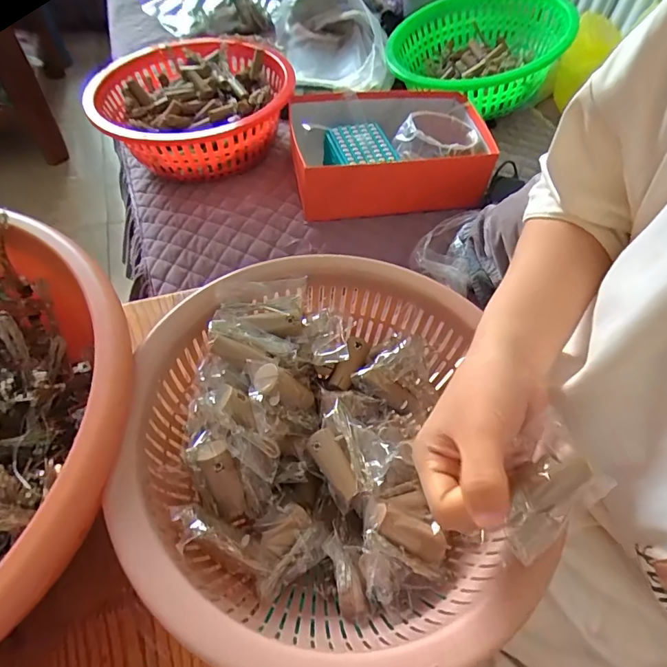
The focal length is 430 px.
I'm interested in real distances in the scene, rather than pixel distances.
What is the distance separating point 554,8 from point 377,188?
604 millimetres

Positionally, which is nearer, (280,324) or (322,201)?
(280,324)

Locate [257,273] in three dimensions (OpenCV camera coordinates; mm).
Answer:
(-61, -48, 346)

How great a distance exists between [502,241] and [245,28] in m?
0.909

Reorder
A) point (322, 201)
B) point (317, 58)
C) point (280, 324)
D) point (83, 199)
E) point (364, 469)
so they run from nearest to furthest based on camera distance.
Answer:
point (364, 469) → point (280, 324) → point (322, 201) → point (317, 58) → point (83, 199)

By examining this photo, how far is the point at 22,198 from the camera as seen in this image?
152.7 cm

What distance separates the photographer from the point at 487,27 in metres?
0.943

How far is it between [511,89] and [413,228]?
0.327 metres

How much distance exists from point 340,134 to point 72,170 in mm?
1152

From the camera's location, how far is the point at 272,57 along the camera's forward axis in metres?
0.742

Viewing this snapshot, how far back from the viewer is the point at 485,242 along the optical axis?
22.59 inches

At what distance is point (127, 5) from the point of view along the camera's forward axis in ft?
3.456

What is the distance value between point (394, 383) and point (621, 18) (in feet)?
3.944

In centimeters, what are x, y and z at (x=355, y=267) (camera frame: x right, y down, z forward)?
(1.9, -5.6, 36.8)

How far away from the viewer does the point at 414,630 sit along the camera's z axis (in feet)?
0.796

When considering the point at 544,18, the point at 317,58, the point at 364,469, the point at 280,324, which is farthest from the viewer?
the point at 317,58

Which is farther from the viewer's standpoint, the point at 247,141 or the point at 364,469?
the point at 247,141

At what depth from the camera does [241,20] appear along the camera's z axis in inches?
40.50

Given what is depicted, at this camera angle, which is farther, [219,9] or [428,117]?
[219,9]

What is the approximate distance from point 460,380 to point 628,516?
4.86 inches

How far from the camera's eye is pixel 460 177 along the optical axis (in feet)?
2.217

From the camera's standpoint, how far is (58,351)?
0.336 metres

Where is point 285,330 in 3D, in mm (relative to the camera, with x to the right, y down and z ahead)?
(-38, -2, 337)
